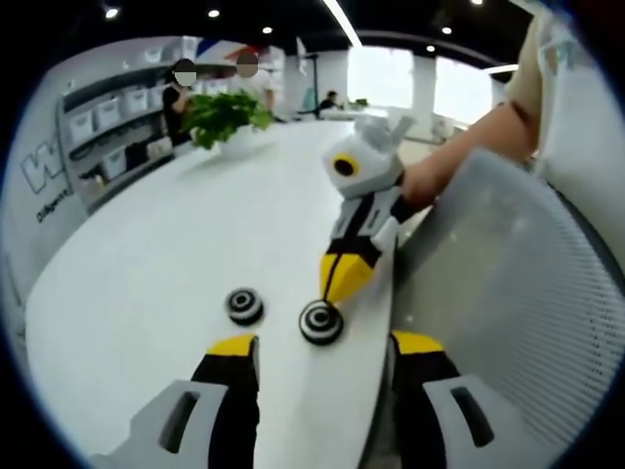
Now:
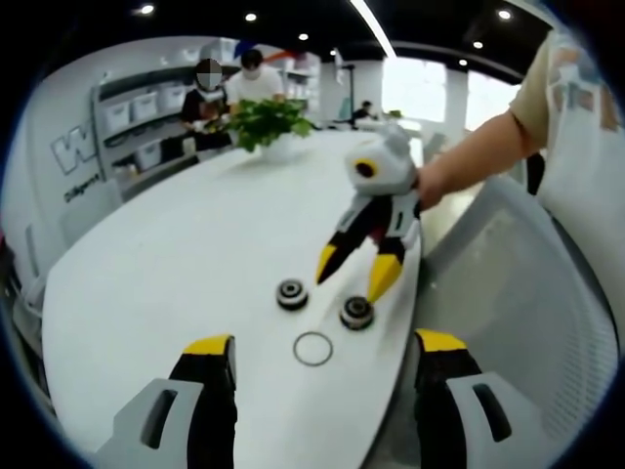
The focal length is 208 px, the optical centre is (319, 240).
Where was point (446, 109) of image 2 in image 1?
[414, 95]
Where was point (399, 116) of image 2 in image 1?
[366, 104]
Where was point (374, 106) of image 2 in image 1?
[340, 95]
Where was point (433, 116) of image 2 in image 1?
[400, 103]
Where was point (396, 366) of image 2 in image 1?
[374, 384]
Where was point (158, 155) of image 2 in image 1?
[123, 163]
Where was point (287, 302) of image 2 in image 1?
[240, 318]
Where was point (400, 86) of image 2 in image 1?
[367, 74]
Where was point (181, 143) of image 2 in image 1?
[145, 147]
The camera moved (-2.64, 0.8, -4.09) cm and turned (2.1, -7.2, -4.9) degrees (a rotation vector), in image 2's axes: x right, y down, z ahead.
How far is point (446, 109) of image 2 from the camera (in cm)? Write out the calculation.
Match in image 1: (414, 95)
Lens distortion: too large to triangulate
Estimated depth: about 339.8 cm
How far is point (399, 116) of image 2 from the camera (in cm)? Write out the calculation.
Match in image 1: (366, 104)
Lens distortion: too large to triangulate
Estimated depth: about 338.3 cm
